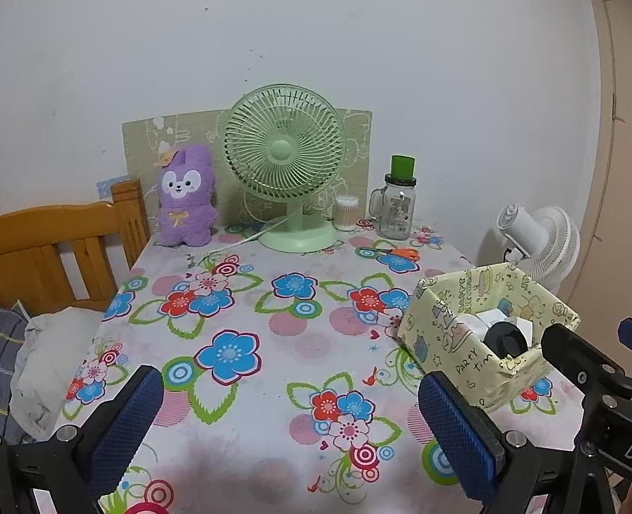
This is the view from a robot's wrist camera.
**Depth-wise, which is further back, the spot at pixel (371, 479) or the spot at pixel (455, 114)?**
the spot at pixel (455, 114)

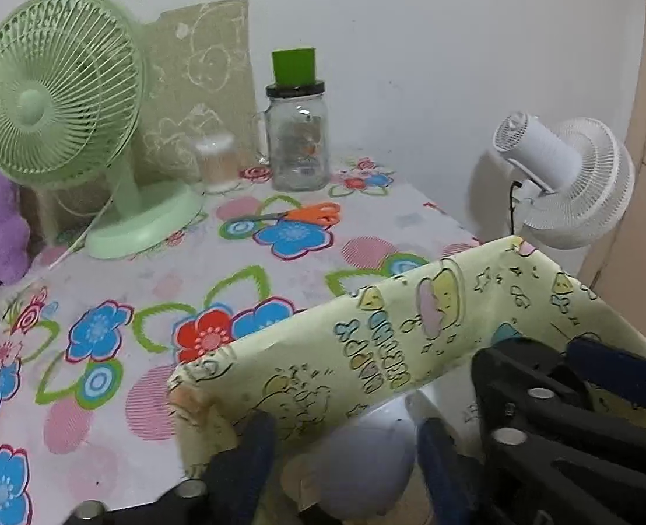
**Depth-wise, which is further back, the spot at pixel (566, 206) or the spot at pixel (434, 444)?**
the spot at pixel (566, 206)

